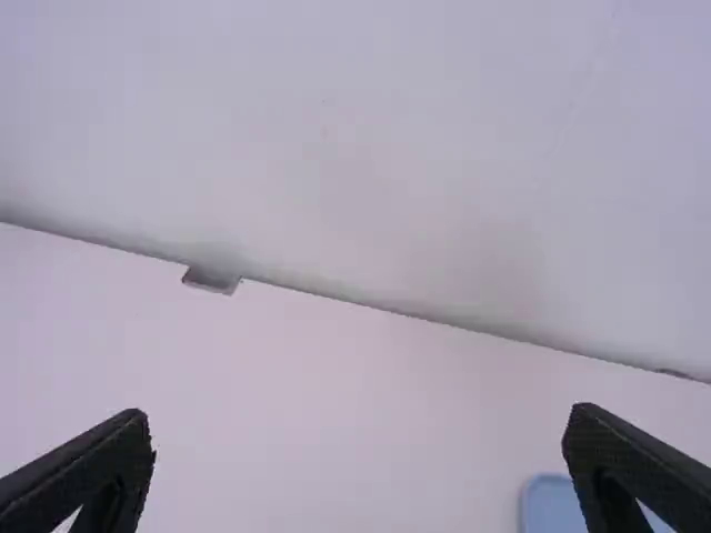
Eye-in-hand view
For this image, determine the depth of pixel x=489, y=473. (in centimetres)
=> 40.3 centimetres.
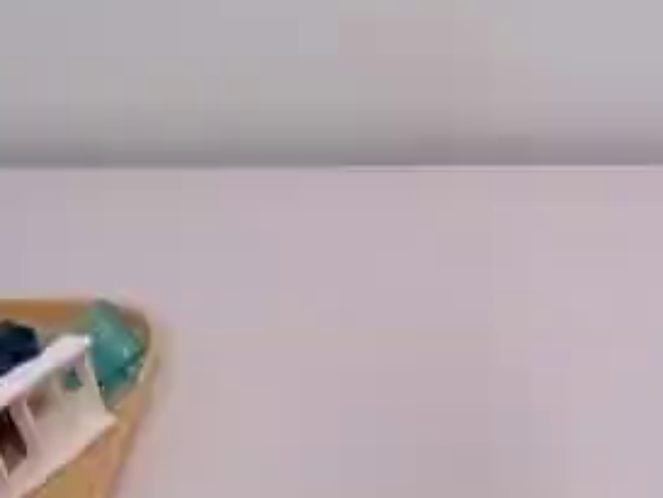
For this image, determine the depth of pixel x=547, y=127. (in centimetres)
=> 57.9 centimetres.
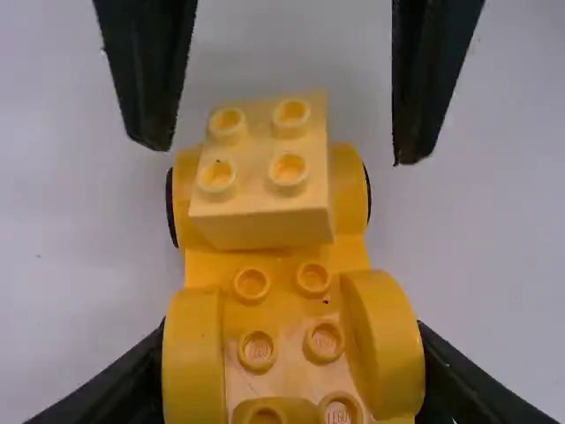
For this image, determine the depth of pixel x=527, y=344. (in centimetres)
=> 10.9 centimetres.
